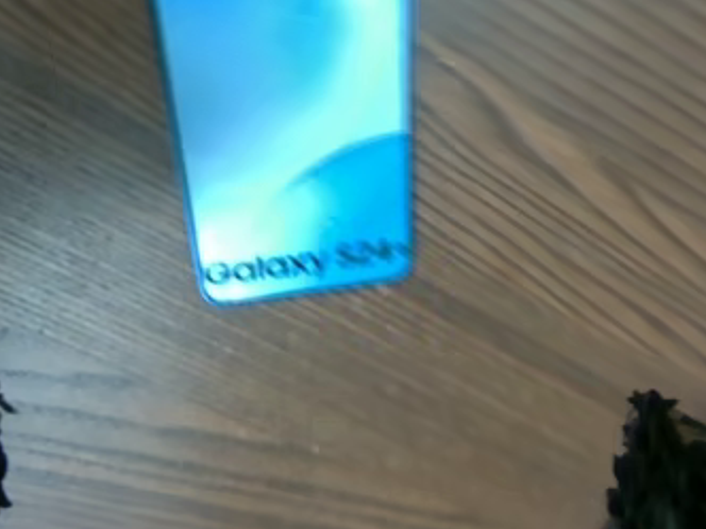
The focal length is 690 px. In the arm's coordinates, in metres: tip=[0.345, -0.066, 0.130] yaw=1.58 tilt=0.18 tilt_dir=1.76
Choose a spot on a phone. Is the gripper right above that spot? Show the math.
Phone: pixel (275, 43)
Going straight down, the gripper lands at: (243, 126)
Offset right in the image ≈ 0.010 m
Offset up in the image ≈ 0.025 m
Image right, in the arm's axes = (cos(yaw), sin(yaw)) = (cos(1.58), sin(1.58)) = (-0.009, 1.000)
Image up, in the arm's axes = (-sin(yaw), cos(yaw)) = (-1.000, -0.009)
Move = offset right * image right + offset up * image up = 0.010 * (-0.009, 1.000) + 0.025 * (-1.000, -0.009) = (-0.025, 0.010) m
Target = tip + move = (0.345, -0.066) + (-0.025, 0.010) = (0.320, -0.056) m
Distance to move = sqrt((-0.025)^2 + 0.010^2) = 0.027 m
Lined up (within 0.02 m)? 0.027 >= 0.02, so no
